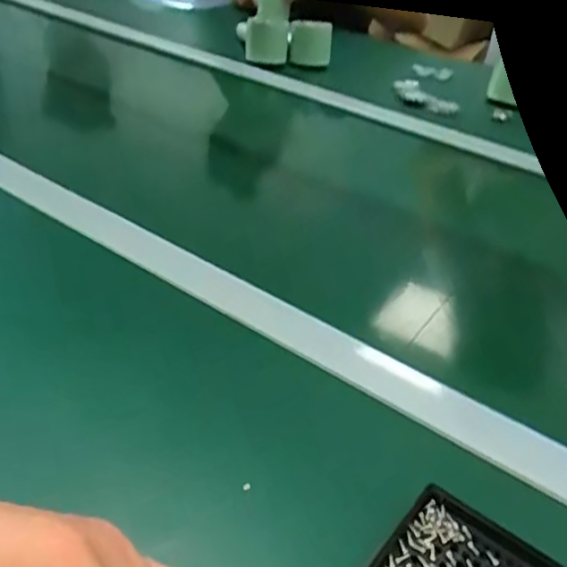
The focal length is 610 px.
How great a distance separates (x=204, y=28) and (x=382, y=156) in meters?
0.636

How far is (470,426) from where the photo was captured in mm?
409

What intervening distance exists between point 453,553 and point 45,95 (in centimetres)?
147.6

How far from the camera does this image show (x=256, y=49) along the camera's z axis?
928 mm

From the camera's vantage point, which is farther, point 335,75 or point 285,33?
point 335,75

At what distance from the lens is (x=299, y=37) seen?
934 mm

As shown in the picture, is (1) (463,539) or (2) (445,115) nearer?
(1) (463,539)

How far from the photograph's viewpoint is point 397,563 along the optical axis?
0.930 ft

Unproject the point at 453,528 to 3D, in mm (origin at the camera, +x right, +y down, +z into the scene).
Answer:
(84, 121, 300)

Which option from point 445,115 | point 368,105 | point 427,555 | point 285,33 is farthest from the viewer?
point 368,105

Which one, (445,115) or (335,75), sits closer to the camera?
(445,115)

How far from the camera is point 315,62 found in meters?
0.969

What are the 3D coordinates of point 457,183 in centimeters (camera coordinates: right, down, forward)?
(43.4, -24.9, 151.3)

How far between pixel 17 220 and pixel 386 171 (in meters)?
1.359

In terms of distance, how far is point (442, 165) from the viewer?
4.897 feet

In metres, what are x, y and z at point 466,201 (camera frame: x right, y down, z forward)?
(0.458, -0.205, 1.521)

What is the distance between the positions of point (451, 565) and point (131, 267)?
1.105 ft

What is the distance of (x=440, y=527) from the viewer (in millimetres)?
300

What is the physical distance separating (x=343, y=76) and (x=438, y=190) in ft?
2.020

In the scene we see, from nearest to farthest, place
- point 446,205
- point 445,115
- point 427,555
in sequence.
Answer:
point 427,555 → point 445,115 → point 446,205

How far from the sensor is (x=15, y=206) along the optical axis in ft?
1.760

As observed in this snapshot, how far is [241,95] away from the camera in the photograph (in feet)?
3.534

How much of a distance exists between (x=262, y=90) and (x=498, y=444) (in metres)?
0.818
